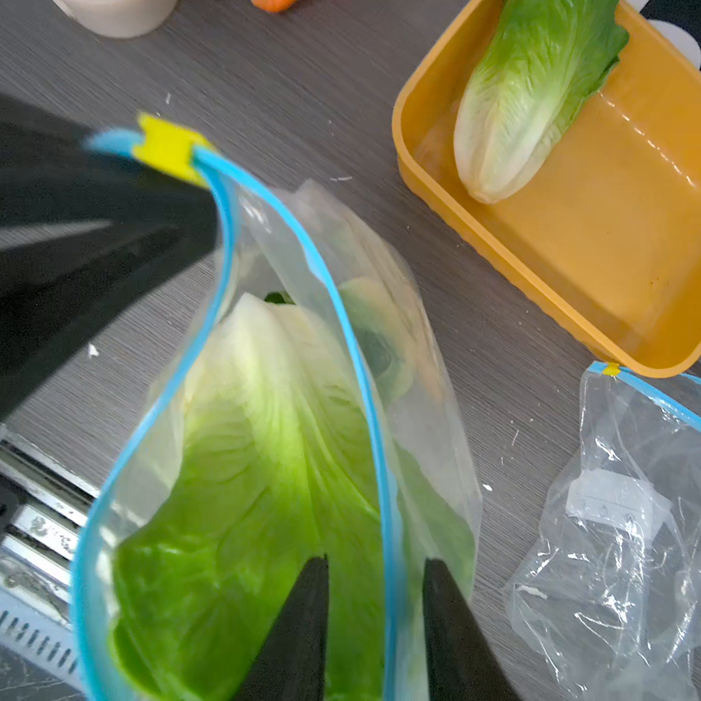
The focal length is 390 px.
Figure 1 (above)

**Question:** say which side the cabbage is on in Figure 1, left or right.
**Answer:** right

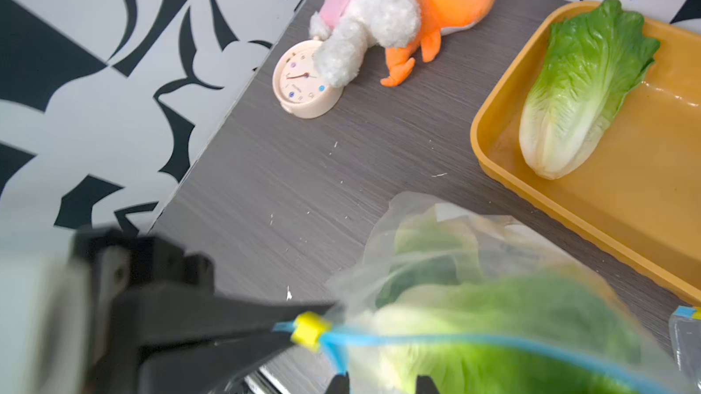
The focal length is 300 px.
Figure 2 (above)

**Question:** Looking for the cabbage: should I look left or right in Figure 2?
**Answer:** right

